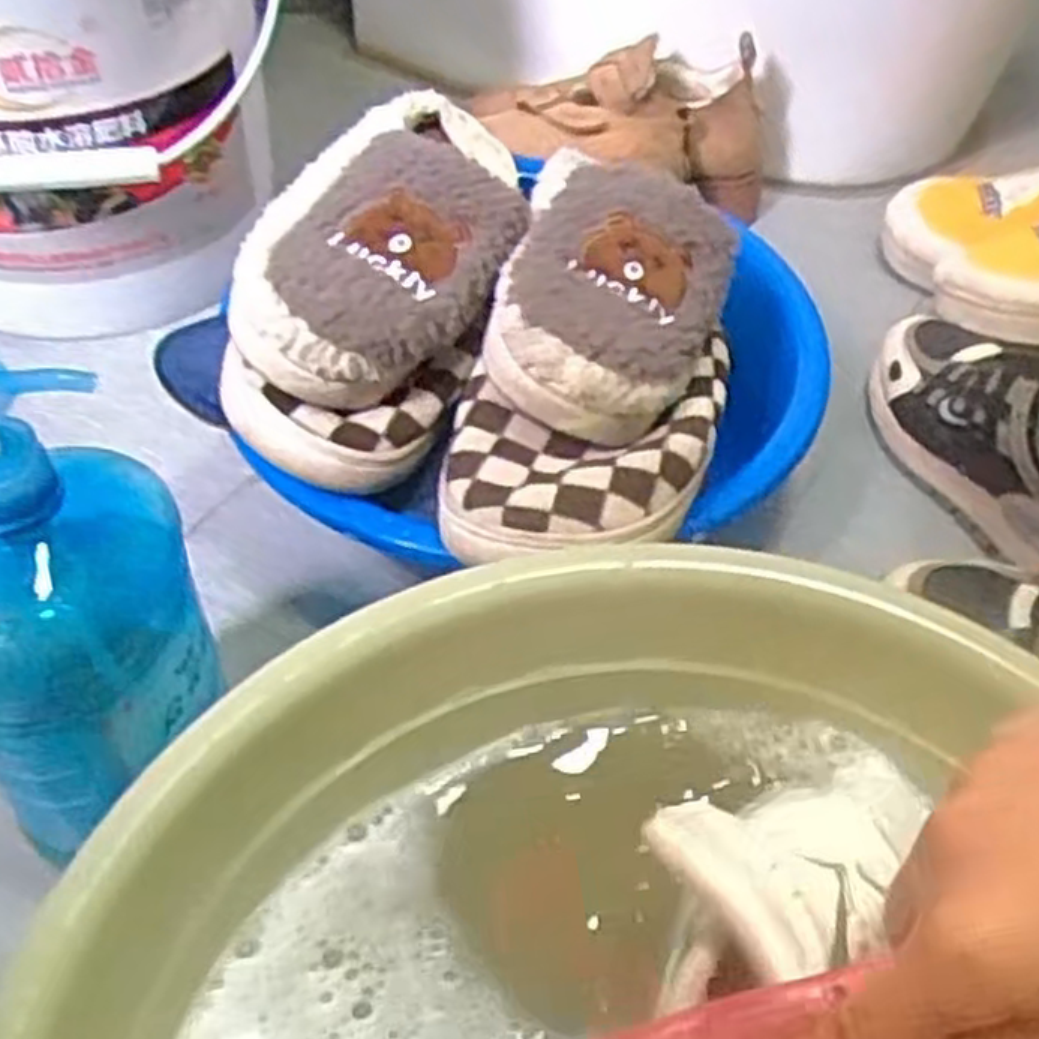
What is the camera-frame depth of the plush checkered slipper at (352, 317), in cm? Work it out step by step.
Edge pixels: (455, 103), (273, 465)
Actual span parallel to the image plane: about 21.3 cm
Apparent span = sqrt((455 - 273)^2 + (465 - 103)^2) = 405 px
Focal length: about 1110 px
Distance = focal length * actual span / apparent span = 1110 * 21.3 / 405 = 58.4 cm
